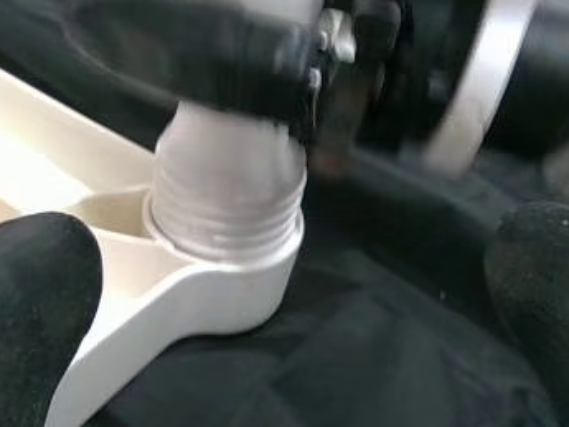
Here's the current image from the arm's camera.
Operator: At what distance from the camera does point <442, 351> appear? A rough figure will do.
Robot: 23cm
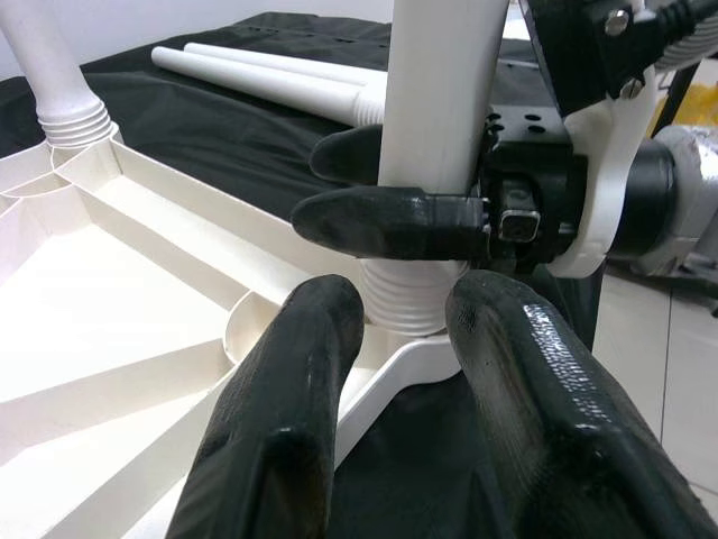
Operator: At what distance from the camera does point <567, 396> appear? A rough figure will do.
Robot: 6cm
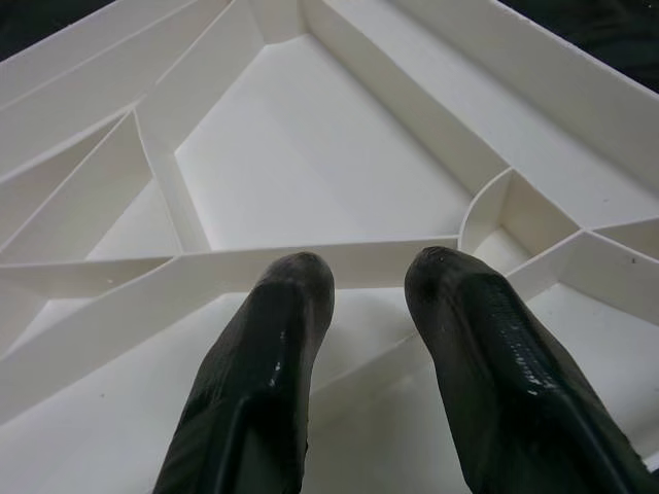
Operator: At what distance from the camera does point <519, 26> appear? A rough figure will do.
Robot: 15cm
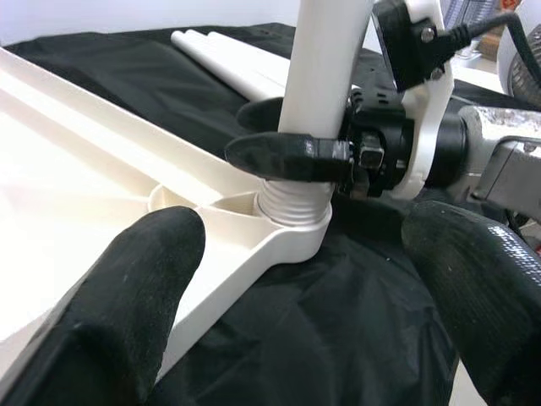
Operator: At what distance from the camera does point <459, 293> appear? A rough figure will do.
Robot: 7cm
